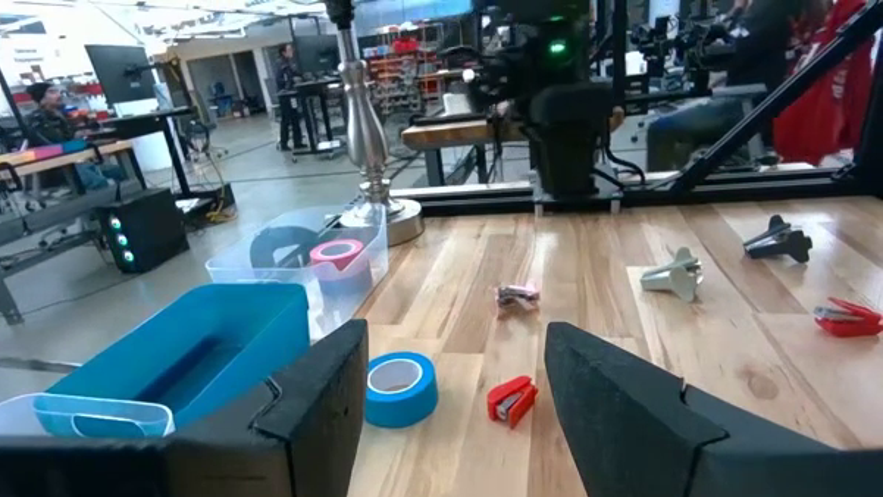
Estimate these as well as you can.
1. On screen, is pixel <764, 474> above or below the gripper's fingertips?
below
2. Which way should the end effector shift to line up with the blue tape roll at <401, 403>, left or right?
left
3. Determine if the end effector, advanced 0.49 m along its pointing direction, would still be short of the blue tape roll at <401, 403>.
no
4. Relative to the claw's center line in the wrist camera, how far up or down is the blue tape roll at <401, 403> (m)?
down by 0.155 m
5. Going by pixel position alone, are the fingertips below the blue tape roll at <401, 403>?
no
